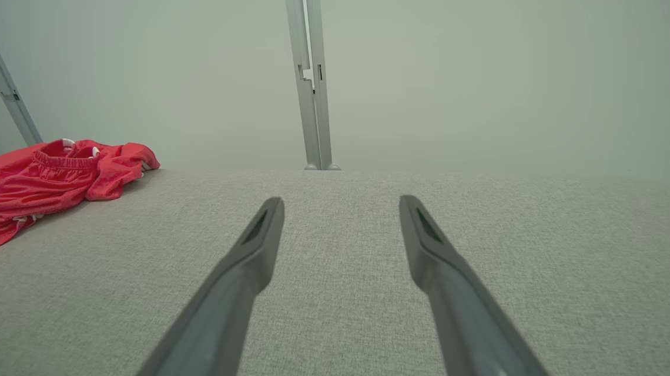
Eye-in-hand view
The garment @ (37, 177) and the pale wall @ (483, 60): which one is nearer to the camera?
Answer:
garment
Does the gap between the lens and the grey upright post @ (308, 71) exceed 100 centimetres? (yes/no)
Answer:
no
